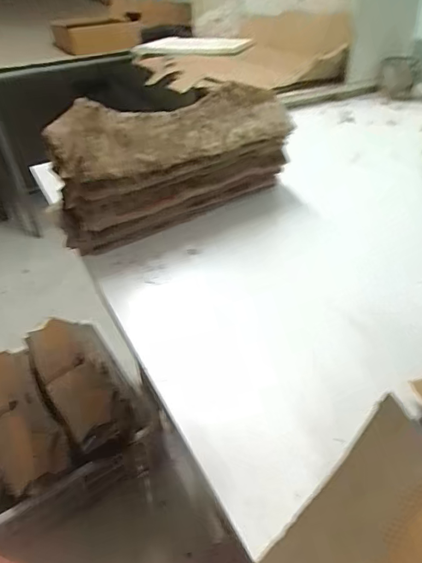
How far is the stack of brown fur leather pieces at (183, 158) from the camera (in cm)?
60.0
